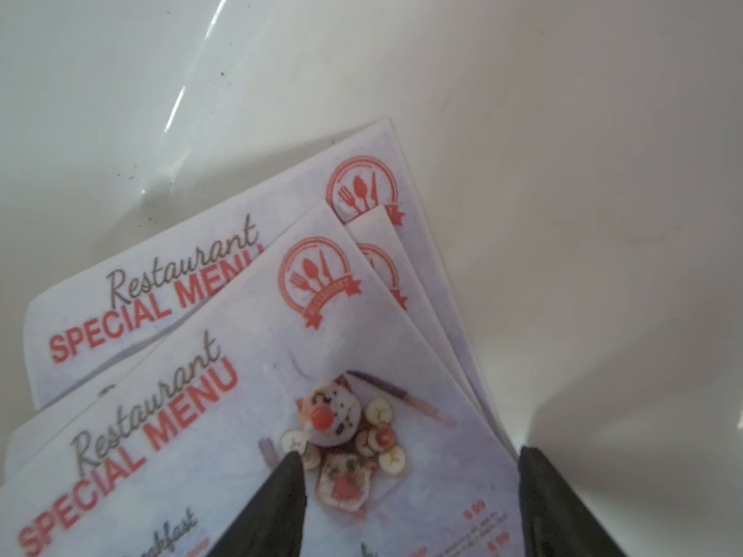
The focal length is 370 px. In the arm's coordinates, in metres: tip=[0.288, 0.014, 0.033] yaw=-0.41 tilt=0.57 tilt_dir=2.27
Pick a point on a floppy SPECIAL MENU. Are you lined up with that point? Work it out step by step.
Floppy SPECIAL MENU: at (301, 365)
Spot straight below the gripper: (419, 470)
Gap right in the picture ~ -0.032 m
Gap up in the picture ~ 0.022 m
Picture right, in the arm's axes = (cos(yaw), sin(yaw)) = (cos(-0.41), sin(-0.41)) = (0.917, -0.399)
Picture up, in the arm's axes = (-sin(yaw), cos(yaw)) = (0.399, 0.917)
Move = gap right * picture right + gap up * picture up = -0.032 * (0.917, -0.399) + 0.022 * (0.399, 0.917) = (-0.021, 0.033) m
New position = tip + move = (0.288, 0.014) + (-0.021, 0.033) = (0.267, 0.047) m
Length of the move = sqrt((-0.021)**2 + 0.033**2) = 0.039 m
Lined up (within 0.02 m)? 0.039 >= 0.02, so no
